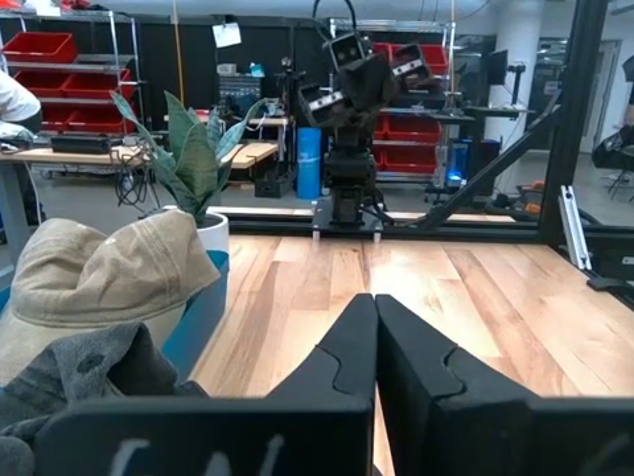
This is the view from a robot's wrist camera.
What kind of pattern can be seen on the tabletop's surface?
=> It has long strips in lighter and darker shades running side by side.
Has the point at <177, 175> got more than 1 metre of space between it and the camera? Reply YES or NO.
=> NO.
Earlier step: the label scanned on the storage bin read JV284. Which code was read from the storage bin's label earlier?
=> It was JV284
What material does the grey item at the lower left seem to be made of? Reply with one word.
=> Fabric
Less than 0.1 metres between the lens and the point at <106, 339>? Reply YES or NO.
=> NO.
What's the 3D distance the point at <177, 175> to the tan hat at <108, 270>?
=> 0.22 metres.
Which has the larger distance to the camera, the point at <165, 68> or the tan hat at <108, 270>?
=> The point at <165, 68>.
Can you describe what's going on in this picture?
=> A gripper points across a work table toward a dark robot arm, with a cap, grey cloth and a potted plant on the left and shelves of red bins in the background.
